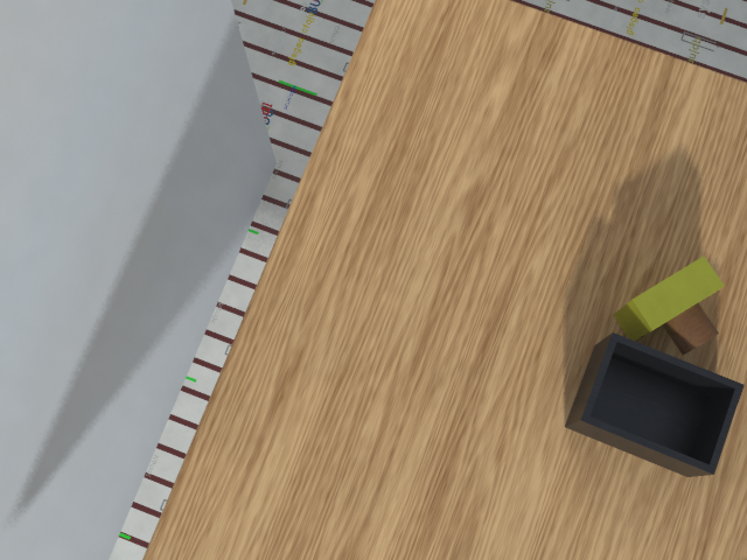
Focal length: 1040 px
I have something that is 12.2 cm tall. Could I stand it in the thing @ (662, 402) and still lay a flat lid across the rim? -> Nope
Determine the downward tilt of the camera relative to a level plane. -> About 78°
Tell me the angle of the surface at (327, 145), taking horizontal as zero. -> About 0°
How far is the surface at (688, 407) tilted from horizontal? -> About 0°
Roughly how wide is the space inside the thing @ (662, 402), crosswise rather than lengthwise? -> About 6.0 cm
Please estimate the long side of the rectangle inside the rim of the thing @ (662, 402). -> About 9.2 cm
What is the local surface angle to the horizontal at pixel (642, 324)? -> About 89°
